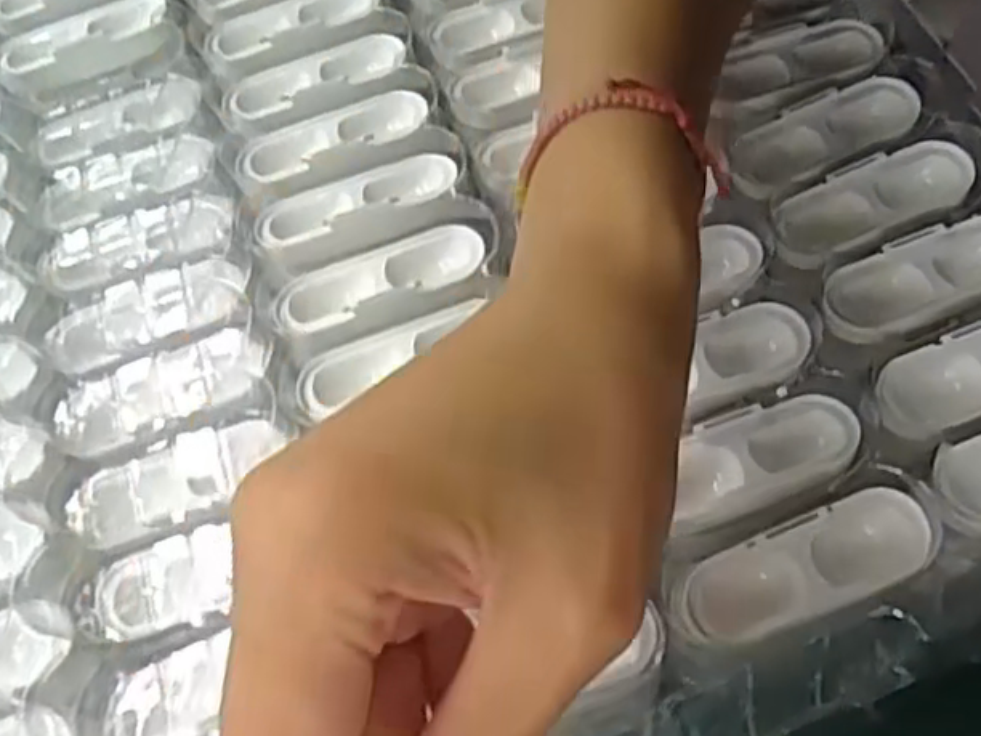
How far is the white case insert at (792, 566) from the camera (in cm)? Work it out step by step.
Endpoints: (683, 625), (928, 517)
True span ≈ 6.9 cm
Span in the image = √((928 − 683)² + (625 − 517)²) = 268 px
Focal length ≈ 960 px
Distance from the camera = focal length × true span ÷ span in the image = 960 × 6.9 ÷ 268 = 24.7 cm
